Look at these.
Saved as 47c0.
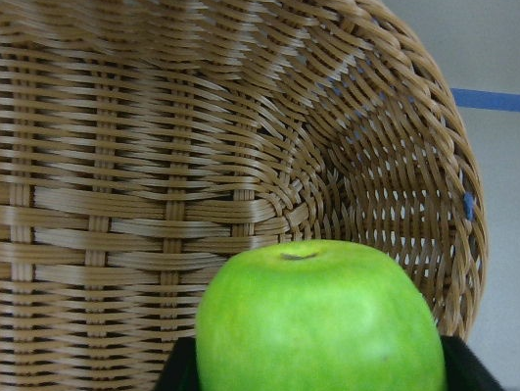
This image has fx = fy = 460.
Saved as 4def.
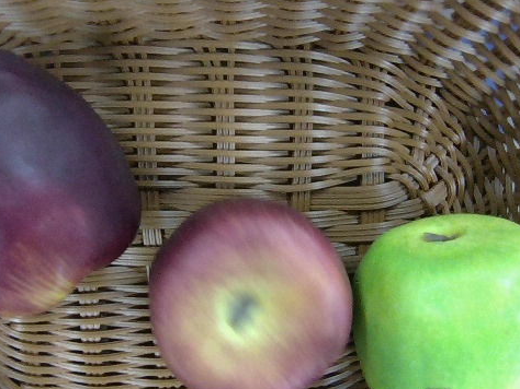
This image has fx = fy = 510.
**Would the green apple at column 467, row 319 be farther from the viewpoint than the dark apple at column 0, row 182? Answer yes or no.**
yes

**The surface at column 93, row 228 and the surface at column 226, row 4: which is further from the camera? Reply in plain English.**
Between the surface at column 93, row 228 and the surface at column 226, row 4, the greater distance from the camera belongs to the surface at column 226, row 4.

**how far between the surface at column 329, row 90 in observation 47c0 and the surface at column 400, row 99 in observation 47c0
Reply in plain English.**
The surface at column 400, row 99 in observation 47c0 lies at a distance from the surface at column 329, row 90 in observation 47c0 of about 34 millimeters.

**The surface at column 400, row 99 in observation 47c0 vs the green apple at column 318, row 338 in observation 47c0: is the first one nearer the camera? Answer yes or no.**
no

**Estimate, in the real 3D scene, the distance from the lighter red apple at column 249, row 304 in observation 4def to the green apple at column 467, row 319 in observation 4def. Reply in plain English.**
The straight-line distance between the lighter red apple at column 249, row 304 in observation 4def and the green apple at column 467, row 319 in observation 4def is 71 millimeters.

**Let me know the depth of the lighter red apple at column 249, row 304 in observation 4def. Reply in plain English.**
Seen from the camera, the lighter red apple at column 249, row 304 in observation 4def lies at a depth of 162 millimeters.

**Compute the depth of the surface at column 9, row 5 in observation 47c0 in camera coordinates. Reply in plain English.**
Relative to the camera, the surface at column 9, row 5 in observation 47c0 sits at a depth of 187 millimeters.

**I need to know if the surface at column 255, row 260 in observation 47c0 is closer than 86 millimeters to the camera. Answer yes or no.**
no

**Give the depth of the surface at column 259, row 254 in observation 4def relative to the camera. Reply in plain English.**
The scene depth at the surface at column 259, row 254 in observation 4def is 164 millimeters.

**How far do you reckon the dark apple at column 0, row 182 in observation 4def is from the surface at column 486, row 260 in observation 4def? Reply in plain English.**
From the dark apple at column 0, row 182 in observation 4def to the surface at column 486, row 260 in observation 4def it is 158 millimeters.

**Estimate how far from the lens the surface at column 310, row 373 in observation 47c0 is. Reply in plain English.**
From where the picture was taken, the surface at column 310, row 373 in observation 47c0 is about 125 millimeters away.

